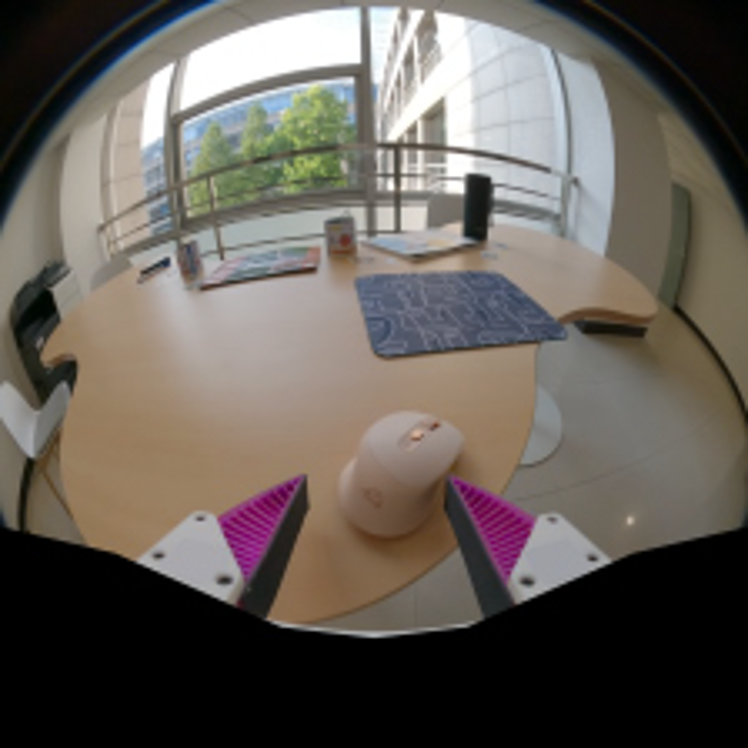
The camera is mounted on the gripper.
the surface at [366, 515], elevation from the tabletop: 2 cm
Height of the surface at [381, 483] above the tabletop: 4 cm
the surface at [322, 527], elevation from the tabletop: 0 cm
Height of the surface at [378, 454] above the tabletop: 4 cm
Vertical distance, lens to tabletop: 20 cm
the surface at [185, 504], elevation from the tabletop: 0 cm
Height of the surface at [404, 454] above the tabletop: 4 cm
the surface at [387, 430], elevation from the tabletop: 4 cm
